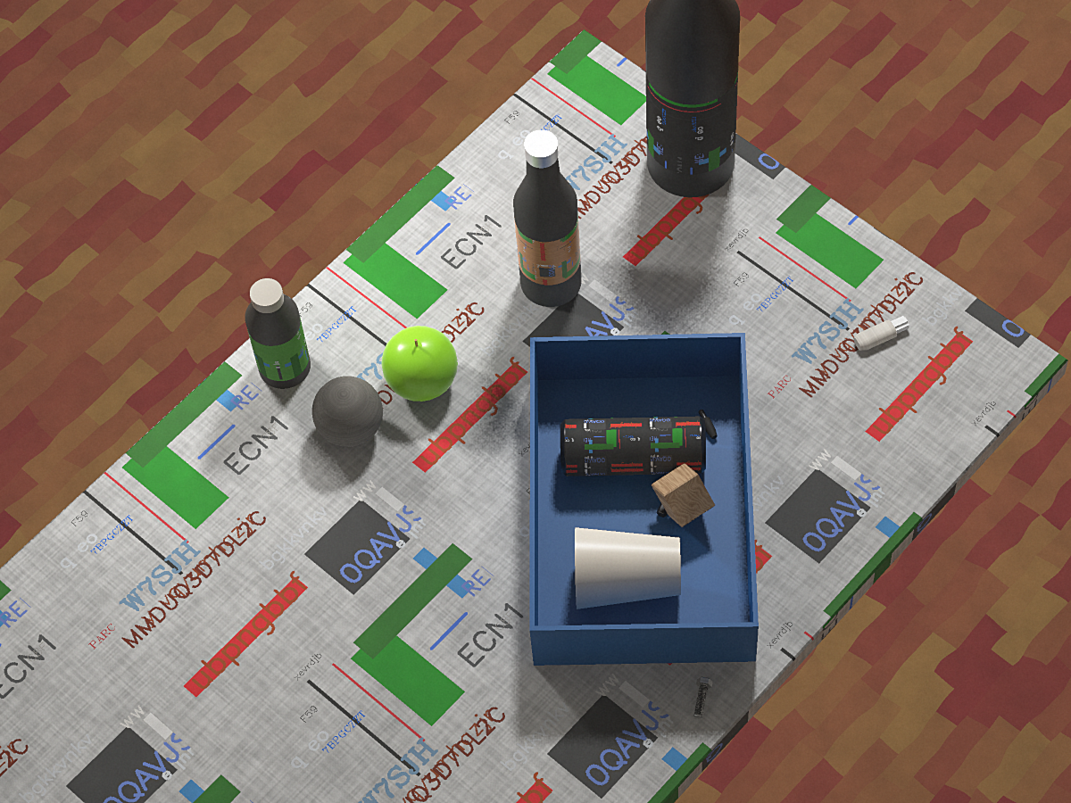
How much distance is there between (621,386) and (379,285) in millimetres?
265

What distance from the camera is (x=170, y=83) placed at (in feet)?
12.67

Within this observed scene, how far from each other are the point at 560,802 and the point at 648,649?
0.16 m

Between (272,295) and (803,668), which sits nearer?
(272,295)

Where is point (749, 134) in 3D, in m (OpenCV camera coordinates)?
(0.310, -0.387, 3.771)

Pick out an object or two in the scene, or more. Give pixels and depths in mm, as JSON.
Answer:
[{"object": "ball", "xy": [347, 411], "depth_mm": 2412}, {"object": "bottle", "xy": [277, 335], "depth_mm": 2418}]

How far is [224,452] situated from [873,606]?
3.933 feet

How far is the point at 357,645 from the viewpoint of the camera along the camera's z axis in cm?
236.2

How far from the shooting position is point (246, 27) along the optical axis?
390.9cm

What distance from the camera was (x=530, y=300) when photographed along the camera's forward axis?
253.6 cm

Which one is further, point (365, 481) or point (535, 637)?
point (365, 481)

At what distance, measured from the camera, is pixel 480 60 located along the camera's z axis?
12.661ft

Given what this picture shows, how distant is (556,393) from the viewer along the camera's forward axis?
2481 mm

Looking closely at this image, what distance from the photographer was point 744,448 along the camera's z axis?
238.0 centimetres

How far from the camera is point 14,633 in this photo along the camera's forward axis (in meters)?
2.38

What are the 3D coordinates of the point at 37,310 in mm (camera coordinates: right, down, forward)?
(-704, -129, 3675)

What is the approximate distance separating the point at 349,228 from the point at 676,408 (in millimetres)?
1340

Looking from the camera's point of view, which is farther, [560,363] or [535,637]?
[560,363]
